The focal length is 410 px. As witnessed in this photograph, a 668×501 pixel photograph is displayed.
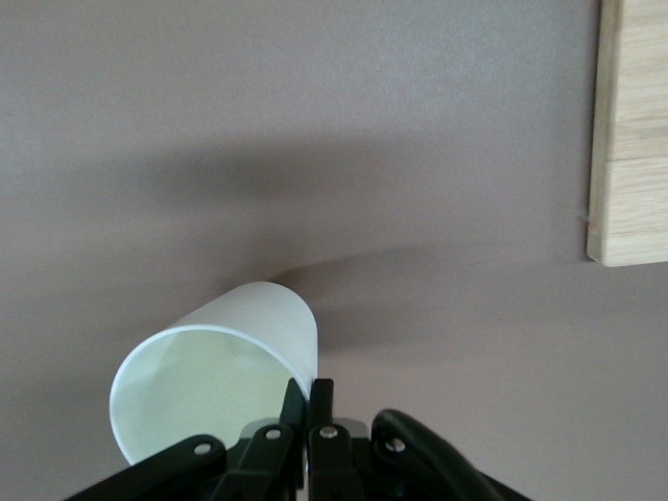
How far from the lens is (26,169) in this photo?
8.43 inches

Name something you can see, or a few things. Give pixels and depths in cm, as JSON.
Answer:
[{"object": "cup", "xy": [224, 360], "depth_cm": 21.8}]

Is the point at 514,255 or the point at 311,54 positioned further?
the point at 514,255

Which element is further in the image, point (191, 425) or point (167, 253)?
point (167, 253)

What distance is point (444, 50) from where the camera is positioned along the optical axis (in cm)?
19.0

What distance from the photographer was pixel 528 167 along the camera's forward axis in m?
0.206

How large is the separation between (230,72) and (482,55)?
12.2 cm

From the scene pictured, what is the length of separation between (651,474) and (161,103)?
373 millimetres

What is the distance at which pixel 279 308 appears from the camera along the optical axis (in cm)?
18.5

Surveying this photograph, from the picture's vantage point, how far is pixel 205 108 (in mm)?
202

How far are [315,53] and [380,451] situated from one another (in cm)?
17.3

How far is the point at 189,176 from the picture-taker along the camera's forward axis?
8.38 inches

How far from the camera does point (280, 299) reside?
202mm

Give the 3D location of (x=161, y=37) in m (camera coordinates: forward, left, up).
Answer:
(0.192, 0.084, 0.103)

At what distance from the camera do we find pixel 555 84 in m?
0.193

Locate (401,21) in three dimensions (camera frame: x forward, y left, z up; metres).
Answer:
(0.187, -0.030, 0.108)

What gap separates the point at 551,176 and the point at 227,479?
200mm

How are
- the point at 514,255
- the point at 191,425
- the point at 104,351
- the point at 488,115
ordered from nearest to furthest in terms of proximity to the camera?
the point at 191,425 < the point at 488,115 < the point at 514,255 < the point at 104,351
